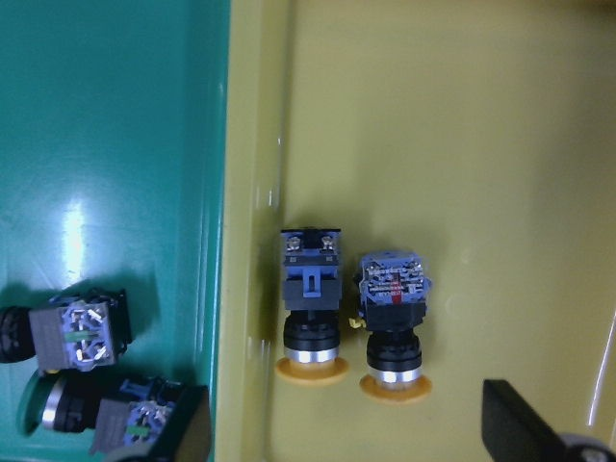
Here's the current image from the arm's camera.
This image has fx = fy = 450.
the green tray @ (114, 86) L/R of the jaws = left
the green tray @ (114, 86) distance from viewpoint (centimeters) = 22.9
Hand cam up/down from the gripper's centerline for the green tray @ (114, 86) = up
